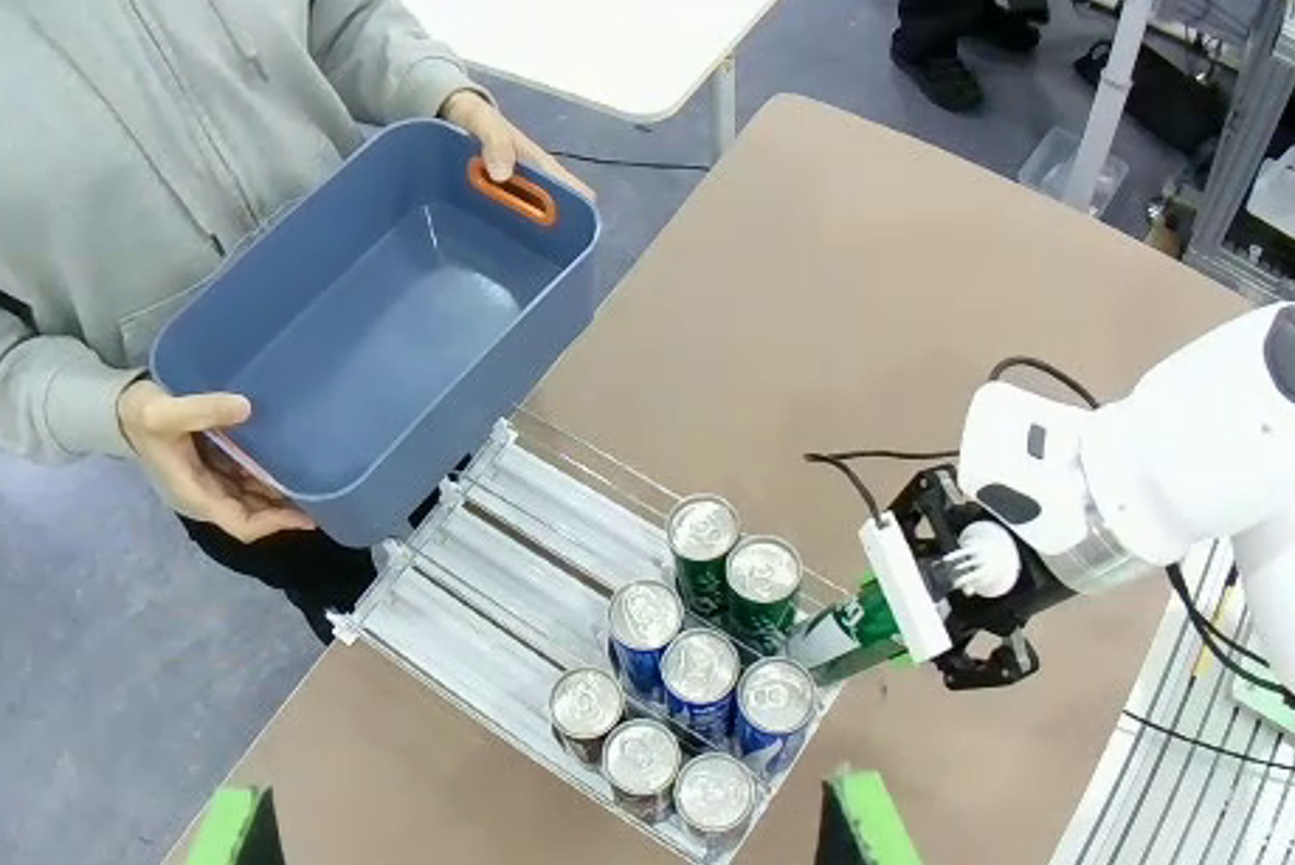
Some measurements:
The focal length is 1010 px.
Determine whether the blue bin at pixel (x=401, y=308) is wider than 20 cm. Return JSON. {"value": true}
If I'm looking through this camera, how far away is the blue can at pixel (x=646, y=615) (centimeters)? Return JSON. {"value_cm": 67.7}
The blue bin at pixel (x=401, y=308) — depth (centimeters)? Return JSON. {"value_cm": 76.1}
